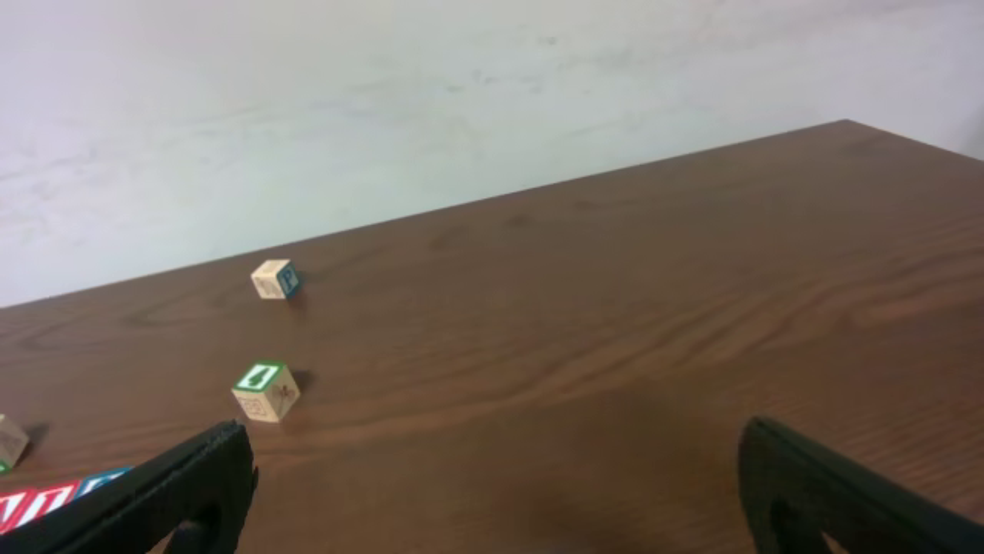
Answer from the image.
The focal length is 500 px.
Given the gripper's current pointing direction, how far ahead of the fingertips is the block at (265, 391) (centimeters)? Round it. About 21 cm.
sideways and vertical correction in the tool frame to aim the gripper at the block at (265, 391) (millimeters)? Left 156 mm; down 146 mm.
